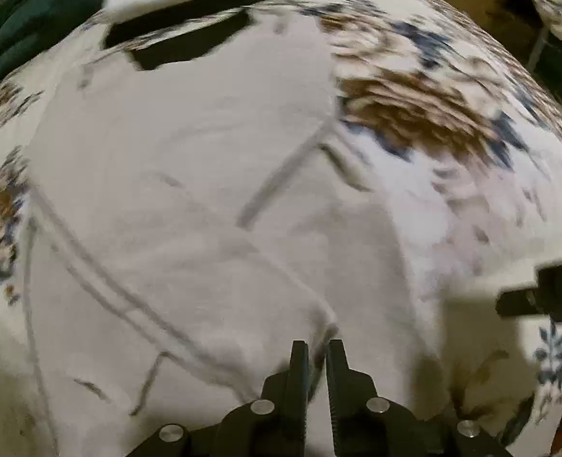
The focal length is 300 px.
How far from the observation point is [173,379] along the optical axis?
14.7 centimetres

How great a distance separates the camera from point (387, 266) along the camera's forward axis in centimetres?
16.5

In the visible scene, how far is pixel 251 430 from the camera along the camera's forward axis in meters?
0.063

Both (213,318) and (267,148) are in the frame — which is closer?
(213,318)

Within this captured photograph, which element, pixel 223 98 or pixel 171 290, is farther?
pixel 223 98

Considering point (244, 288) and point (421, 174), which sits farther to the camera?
point (421, 174)

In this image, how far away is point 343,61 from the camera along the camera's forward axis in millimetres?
240

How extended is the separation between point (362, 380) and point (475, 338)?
112mm

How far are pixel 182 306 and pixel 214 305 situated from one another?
0.066 ft

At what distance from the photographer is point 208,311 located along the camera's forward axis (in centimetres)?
16.0

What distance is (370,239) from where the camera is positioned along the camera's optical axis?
17.2 cm

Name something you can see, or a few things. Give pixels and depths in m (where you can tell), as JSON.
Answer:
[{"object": "pale beige small garment", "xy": [175, 214], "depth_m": 0.182}, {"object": "floral blanket", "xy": [433, 118], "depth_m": 0.211}, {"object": "dark green cloth", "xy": [21, 26]}]

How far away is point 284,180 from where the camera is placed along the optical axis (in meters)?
0.188

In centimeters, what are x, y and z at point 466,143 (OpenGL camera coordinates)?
(14.9, 7.6, -20.1)

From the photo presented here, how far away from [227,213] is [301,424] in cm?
13.7

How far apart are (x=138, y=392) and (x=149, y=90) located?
0.246 metres

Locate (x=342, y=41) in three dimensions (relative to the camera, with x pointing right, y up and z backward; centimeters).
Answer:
(5.7, 19.9, -25.8)

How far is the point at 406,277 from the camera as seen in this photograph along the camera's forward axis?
0.162 m
